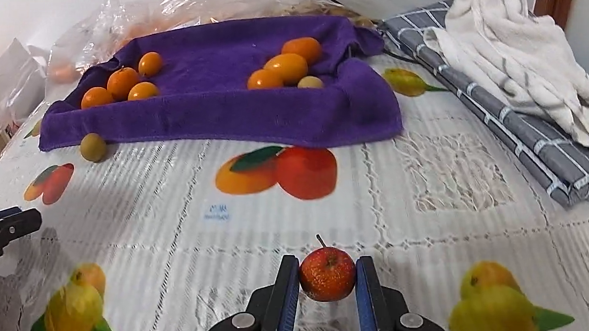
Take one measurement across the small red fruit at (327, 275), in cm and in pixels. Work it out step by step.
Physical size ≈ 2.3 cm
Endpoints: (313, 299), (342, 250)
Size in the image = sqrt((342 - 313)^2 + (299 - 250)^2) = 57 px
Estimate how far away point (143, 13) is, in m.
0.358
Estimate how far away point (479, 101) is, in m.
0.229
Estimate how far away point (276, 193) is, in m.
0.185
